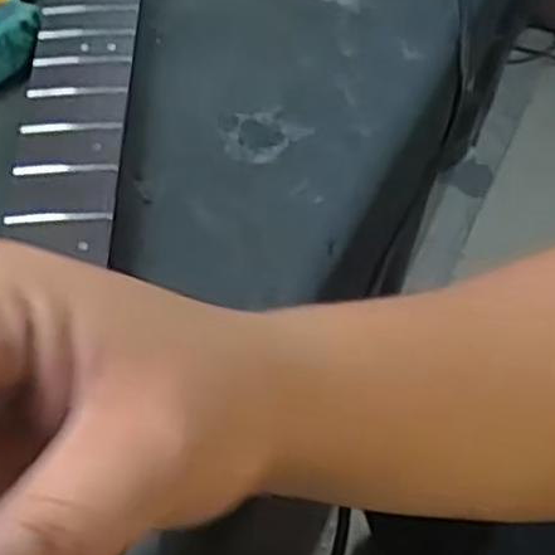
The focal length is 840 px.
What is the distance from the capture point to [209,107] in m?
0.459

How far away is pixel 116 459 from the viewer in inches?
7.19

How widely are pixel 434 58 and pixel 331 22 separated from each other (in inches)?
2.88

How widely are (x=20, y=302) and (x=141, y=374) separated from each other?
0.032 meters

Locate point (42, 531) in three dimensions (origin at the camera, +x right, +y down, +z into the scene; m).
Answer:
(-0.048, 0.051, 0.171)

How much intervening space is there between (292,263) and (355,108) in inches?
4.66

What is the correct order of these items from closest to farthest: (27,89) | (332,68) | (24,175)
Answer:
(24,175), (27,89), (332,68)

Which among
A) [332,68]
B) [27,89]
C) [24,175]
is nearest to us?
[24,175]

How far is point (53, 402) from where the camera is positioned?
0.624ft

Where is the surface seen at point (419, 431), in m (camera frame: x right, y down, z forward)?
(0.047, 0.050, 0.280)

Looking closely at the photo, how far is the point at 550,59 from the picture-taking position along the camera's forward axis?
167.8 cm

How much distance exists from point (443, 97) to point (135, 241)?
0.709ft

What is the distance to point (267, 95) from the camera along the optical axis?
0.472 meters

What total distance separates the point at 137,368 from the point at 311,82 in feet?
1.056

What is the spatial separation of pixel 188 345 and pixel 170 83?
0.286 meters

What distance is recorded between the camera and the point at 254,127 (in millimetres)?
458

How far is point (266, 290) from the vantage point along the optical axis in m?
0.399

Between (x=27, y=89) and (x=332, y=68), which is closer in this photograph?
(x=27, y=89)

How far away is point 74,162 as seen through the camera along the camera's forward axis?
403 millimetres

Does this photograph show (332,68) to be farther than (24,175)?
Yes

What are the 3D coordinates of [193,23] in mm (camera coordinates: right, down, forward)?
(-52, -156, 514)

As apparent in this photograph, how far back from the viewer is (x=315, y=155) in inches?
17.67
